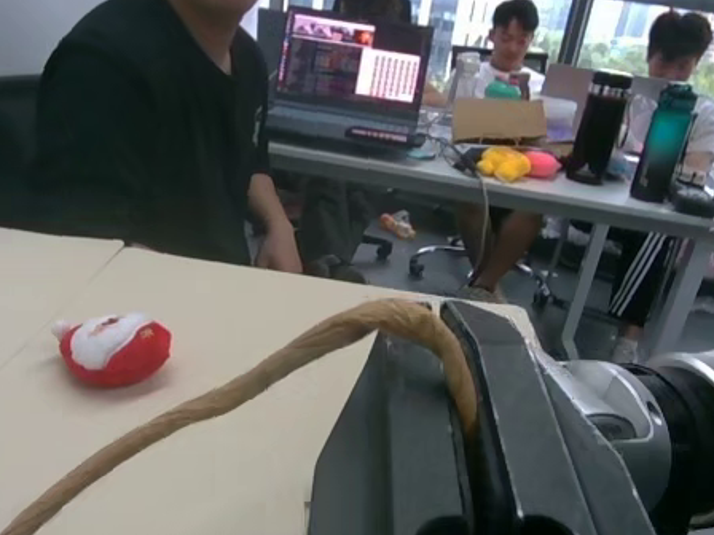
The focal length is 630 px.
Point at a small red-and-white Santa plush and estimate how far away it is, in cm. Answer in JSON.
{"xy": [110, 352], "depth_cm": 47.3}
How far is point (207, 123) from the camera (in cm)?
87.9
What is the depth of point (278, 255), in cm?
105.8
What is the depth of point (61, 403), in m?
0.455
